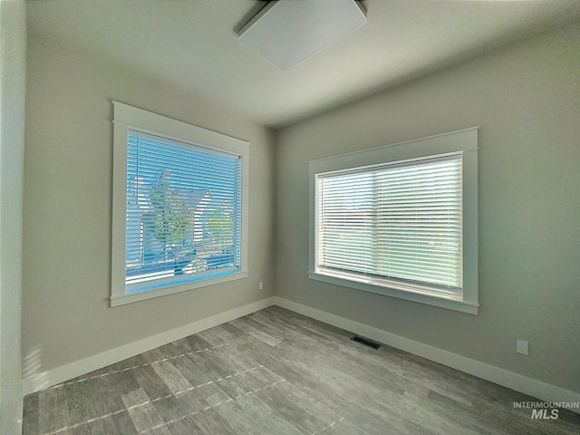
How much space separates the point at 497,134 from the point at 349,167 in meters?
1.42

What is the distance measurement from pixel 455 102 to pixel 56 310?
13.3 ft

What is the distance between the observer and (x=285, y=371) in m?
2.20

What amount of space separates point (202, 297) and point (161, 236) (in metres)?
0.94

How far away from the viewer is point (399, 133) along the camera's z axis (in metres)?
2.62

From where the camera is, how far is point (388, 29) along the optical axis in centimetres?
182

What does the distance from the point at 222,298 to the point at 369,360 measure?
194cm

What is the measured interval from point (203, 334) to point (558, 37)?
14.2 ft

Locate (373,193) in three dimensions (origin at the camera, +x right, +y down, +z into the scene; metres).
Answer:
(1.01, -0.29, 2.86)

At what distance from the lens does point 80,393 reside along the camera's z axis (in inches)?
74.2

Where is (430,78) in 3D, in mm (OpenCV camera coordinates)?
(1423, -1413, 2406)

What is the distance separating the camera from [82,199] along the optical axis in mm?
2150

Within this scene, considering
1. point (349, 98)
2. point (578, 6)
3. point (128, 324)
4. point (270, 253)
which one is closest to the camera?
point (578, 6)

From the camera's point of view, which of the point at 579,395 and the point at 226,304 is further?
the point at 226,304

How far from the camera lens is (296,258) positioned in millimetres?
3643

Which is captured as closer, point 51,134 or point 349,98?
point 51,134

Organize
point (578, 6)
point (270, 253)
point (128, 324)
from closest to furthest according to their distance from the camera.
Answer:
point (578, 6), point (128, 324), point (270, 253)

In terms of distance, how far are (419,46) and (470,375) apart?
9.57 ft

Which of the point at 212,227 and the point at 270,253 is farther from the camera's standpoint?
the point at 270,253

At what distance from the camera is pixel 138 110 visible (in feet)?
8.00

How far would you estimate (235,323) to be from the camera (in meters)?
3.21

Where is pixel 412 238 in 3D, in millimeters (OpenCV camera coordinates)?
(1321, 229, 2547)

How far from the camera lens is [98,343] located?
222 cm
